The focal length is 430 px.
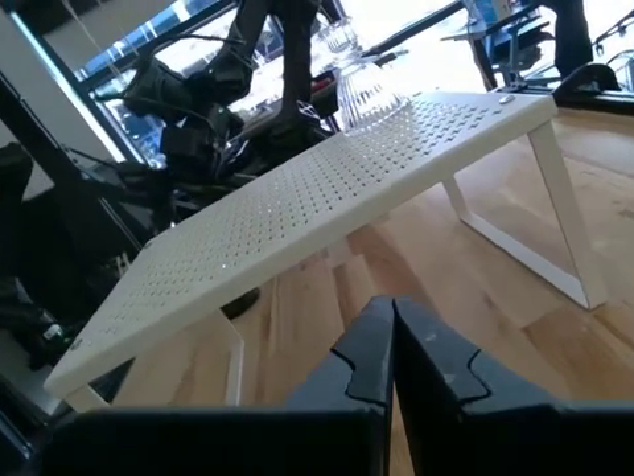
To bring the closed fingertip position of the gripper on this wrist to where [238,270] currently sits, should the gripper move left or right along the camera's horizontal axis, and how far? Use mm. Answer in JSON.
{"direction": "left", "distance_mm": 62}

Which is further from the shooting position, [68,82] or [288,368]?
[68,82]

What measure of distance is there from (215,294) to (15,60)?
3.721 metres

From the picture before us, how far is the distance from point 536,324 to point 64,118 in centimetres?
368.2

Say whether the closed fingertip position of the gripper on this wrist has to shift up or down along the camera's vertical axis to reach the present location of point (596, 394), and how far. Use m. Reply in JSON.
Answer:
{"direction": "down", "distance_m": 0.071}

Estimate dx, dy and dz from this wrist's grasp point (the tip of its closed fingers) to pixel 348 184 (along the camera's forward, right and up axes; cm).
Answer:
(15.9, -0.1, 5.2)

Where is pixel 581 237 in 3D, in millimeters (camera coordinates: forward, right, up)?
(255, 167, 0)

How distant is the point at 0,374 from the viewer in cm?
267.9

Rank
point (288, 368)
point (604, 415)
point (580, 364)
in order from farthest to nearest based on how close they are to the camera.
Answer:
point (288, 368)
point (580, 364)
point (604, 415)

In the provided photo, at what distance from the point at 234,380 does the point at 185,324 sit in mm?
229

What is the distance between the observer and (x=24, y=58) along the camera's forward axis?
10.312ft

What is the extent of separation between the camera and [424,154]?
243mm

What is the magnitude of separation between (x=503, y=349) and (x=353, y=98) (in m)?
0.240

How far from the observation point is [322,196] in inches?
10.69

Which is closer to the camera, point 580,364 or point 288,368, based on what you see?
point 580,364

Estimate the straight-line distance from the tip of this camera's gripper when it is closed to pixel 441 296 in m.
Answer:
0.288

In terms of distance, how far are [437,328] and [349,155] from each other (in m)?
0.256

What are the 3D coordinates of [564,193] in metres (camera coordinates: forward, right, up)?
(0.243, 0.148, 0.027)

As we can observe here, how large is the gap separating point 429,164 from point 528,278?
0.176m

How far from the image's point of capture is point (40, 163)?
678 mm

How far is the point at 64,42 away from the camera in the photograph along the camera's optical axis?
3.308 meters

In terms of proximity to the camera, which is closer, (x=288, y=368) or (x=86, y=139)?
(x=288, y=368)

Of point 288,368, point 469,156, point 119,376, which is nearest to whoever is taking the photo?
point 469,156

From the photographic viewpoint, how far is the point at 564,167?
0.778 feet

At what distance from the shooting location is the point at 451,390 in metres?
0.060

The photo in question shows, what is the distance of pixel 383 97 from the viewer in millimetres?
373

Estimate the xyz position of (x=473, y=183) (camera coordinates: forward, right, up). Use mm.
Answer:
(540, 204, 71)
